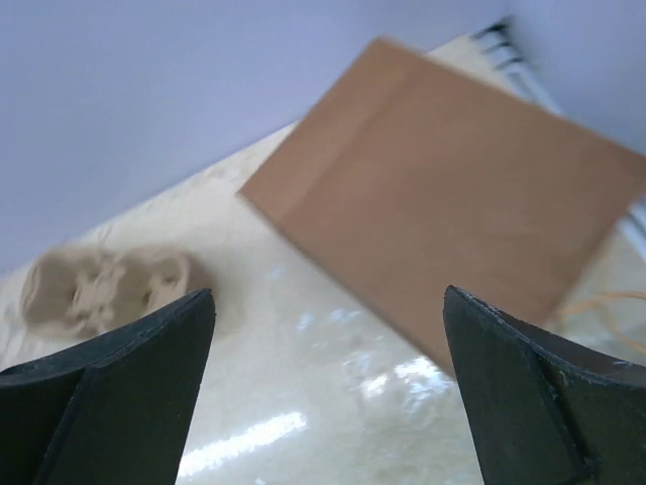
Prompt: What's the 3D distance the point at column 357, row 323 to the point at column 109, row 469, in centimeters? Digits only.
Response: 34.2

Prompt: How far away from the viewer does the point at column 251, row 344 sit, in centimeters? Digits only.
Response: 43.5

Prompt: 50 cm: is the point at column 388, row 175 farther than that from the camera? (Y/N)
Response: N

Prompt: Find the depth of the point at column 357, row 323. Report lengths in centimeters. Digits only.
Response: 41.3

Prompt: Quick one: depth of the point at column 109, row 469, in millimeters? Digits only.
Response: 80

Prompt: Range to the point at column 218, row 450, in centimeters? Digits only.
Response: 40.7

